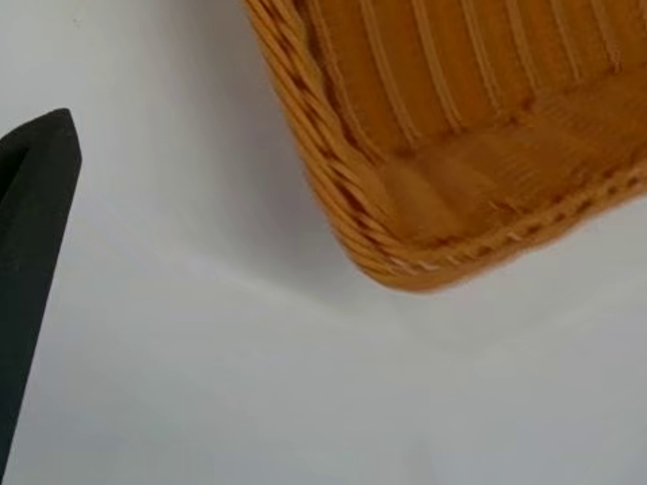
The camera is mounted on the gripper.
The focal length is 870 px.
Operator: Check whether the distance from the camera to pixel column 316, row 39 exceeds 90 cm. Reply YES or NO.
Robot: NO
Operator: How far away does pixel column 43, row 89 sit from the point where this was shot (cm)?
Robot: Roughly 35.5 cm
Operator: Pixel column 316, row 39 is how far from pixel column 230, row 415 (cm)?
Robot: Roughly 16.8 cm
Operator: Does pixel column 100, row 66 fall at a range of less than 51 cm from the camera? Reply YES or NO.
Robot: YES
Operator: What is the depth value of pixel column 64, row 407 (cm)?
Robot: Roughly 36.6 cm
Operator: Looking at this photo, what's the depth of pixel column 77, row 320 (cm)?
Robot: Roughly 36.5 cm
